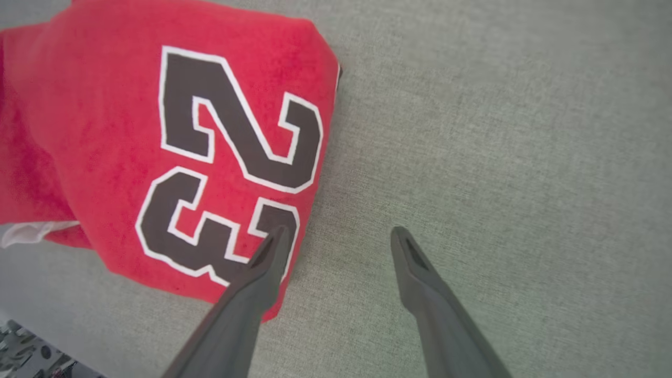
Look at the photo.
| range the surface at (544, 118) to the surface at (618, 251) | 8.5 centimeters |
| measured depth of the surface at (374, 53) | 15.4 centimeters |
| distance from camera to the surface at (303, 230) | 13.1 centimeters |
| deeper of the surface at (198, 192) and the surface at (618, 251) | The surface at (618, 251) |
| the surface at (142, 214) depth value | 12.1 centimeters |
